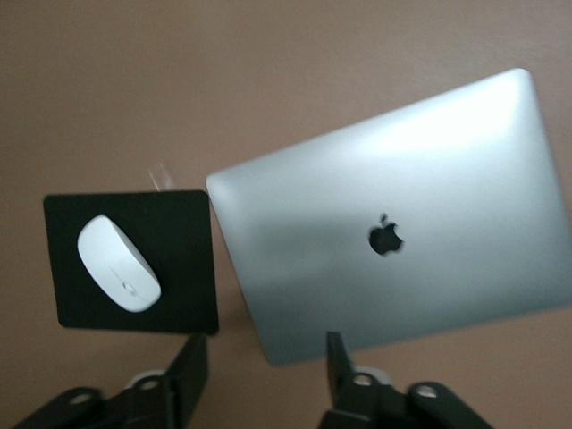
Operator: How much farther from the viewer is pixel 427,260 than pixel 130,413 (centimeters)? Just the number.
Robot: 22.5
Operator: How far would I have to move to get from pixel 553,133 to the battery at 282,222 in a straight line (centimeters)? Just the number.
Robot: battery not visible
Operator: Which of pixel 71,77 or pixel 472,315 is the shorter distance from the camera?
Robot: pixel 472,315
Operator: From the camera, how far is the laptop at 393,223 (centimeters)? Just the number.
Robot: 32.2
